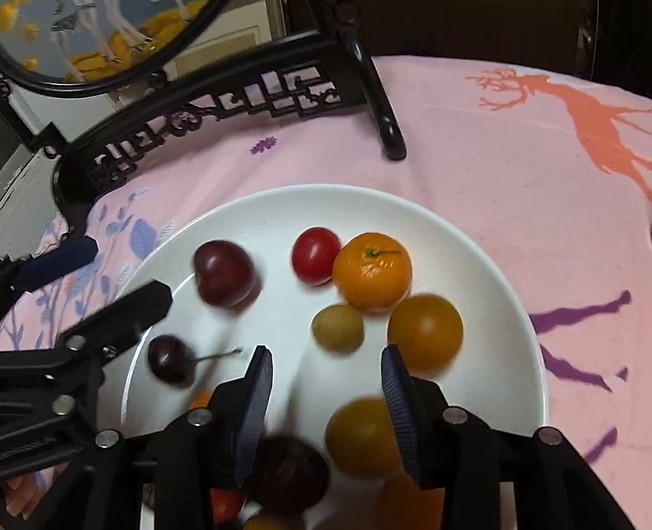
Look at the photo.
How far from the camera would you say pixel (426, 32) is? Report lengths in centimetres.
70.5
Distance from pixel (332, 324) to pixel (597, 230)? Report lengths in centimetres.
19.1
How much farther than pixel (597, 230) is pixel (521, 139) from the camera? Report lengths in centimetres.
5.8
Estimate depth: pixel (197, 177). Report lengths in centimetres.
29.9
Estimate how far from the lens pixel (269, 480) is. Report lengths in centimetres.
11.9
